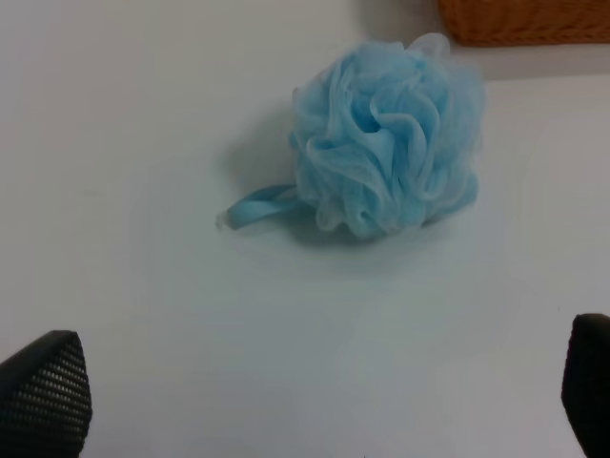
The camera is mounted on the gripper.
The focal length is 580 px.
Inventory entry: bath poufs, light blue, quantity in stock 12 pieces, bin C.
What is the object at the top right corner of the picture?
It is part of a brown, woven-looking object, probably a basket.

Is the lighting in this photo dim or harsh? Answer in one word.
Dim

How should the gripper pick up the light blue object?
Close gently around its soft mesh body so the ruffles don't snag or tear.

Let me know the depth of the basket located at (524, 21).
The range from the camera to the basket located at (524, 21) is 19.6 inches.

What's the z-distance of the surface at (295, 101) from the camera?
The surface at (295, 101) appears at a camera distance of 14.8 inches.

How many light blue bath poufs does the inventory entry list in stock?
12 pieces

